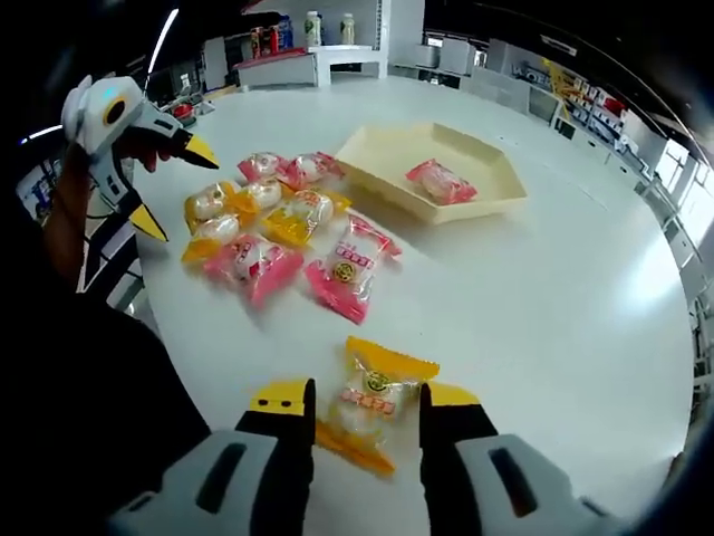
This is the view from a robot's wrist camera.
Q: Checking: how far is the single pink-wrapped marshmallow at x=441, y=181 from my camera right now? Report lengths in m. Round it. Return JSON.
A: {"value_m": 0.20}
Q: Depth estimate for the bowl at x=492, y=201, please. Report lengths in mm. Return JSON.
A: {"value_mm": 173}
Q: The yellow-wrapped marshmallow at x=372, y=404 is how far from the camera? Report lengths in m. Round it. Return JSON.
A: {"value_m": 0.10}
